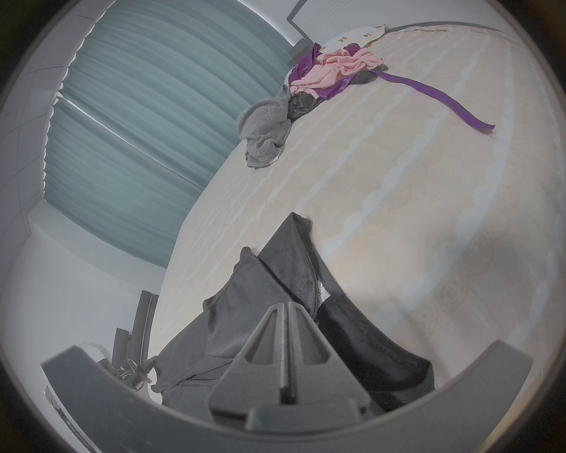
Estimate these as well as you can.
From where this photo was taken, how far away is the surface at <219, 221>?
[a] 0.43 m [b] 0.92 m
a
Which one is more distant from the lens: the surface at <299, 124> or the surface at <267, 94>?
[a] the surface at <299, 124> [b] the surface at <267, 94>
b
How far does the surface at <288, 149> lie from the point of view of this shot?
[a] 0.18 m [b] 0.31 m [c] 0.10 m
b
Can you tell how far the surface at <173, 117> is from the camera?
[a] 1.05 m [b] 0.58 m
a
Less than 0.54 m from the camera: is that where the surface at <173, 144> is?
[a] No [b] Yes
a
